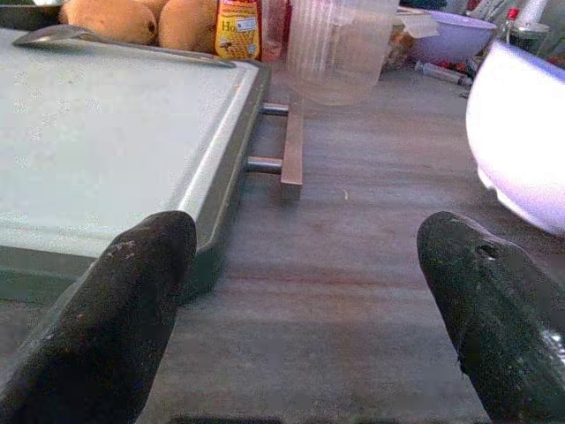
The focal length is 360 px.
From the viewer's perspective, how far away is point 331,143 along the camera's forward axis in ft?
0.836

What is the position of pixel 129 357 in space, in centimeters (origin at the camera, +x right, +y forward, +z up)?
(-2.7, 6.3, -2.5)

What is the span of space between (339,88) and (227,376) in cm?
26.6

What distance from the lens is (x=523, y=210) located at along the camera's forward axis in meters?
0.176

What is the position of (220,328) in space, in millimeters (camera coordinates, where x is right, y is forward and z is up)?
(-22, 122, -39)

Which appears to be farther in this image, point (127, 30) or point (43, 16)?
point (43, 16)

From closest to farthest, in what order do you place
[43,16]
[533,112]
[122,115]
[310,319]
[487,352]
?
[487,352]
[310,319]
[533,112]
[122,115]
[43,16]

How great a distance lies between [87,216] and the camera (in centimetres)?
12.9

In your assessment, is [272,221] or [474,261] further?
[272,221]

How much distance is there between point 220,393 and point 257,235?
0.236ft

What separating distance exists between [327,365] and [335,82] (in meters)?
0.253

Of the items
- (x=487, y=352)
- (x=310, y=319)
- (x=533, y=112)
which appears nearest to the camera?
(x=487, y=352)

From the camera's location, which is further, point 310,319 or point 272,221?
point 272,221

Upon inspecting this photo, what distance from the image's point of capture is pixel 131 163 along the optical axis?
0.162 m

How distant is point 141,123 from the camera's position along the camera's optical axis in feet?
0.651

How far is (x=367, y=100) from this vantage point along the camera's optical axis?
1.129 ft

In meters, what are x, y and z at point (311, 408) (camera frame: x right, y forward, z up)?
(0.008, 0.105, -0.057)

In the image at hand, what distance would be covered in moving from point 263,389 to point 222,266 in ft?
0.172

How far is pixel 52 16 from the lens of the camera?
1.229ft

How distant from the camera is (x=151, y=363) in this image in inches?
2.87

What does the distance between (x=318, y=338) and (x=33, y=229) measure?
4.04 inches

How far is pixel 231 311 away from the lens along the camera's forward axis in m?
0.128
